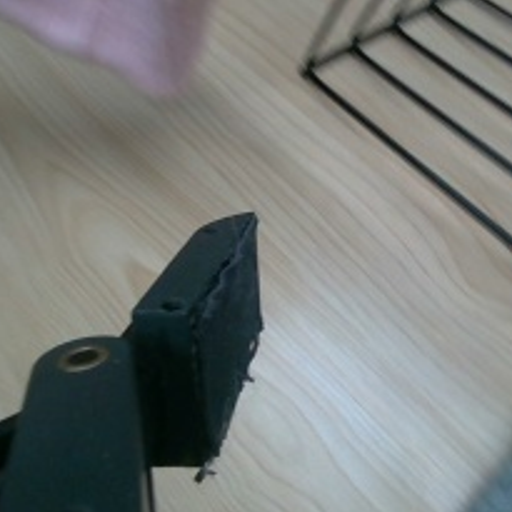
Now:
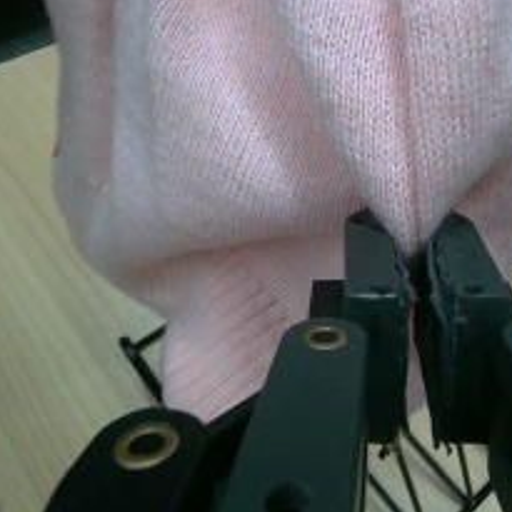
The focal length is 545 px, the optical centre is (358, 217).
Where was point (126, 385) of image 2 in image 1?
[305, 101]
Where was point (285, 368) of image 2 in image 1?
on the gripper
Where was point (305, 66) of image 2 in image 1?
out of view
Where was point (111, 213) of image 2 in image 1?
out of view
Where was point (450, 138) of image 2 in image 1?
out of view
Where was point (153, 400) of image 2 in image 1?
[339, 112]
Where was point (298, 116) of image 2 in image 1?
out of view
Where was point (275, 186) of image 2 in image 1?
out of view
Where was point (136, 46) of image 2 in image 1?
out of view
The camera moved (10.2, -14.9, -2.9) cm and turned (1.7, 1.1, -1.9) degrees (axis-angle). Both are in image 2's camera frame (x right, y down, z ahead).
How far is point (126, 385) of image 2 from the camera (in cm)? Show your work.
Same point in image 1: (305, 101)
Lens distortion: small
With the camera's turn undone = (305, 101) rotated by (-1.7, -1.1, 1.9) degrees = (298, 116)
Shift in y = 116 - 385 = -269 px
Pixels from centre = 116 - 217 = -101 px
Depth = (focal length * move down - pixels from centre * move ahead) / shift = (545 * (-14.9) - (-101) * (-2.9)) / (-269) = (-8120.5 - 292.9) / (-269) = -8413.4 / (-269) = 31.3 cm
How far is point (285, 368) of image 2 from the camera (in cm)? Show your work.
Same point in image 1: it moves with the camera, so can't triangulate
Depth by eye ≈ 6.5 cm
